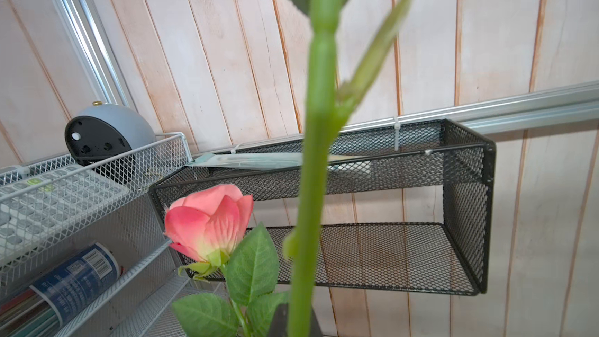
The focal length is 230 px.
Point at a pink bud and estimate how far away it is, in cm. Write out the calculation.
Pixel: (208, 216)
Opposite edges: (201, 191), (220, 248)
Apparent span = √((220 − 201)² + (248 − 191)²) = 60 px
True span ≈ 4.2 cm
Distance = focal length × true span ÷ apparent span = 230 × 4.2 ÷ 60 = 16.1 cm
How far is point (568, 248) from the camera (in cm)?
31.3
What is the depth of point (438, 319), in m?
0.41
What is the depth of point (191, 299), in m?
0.17
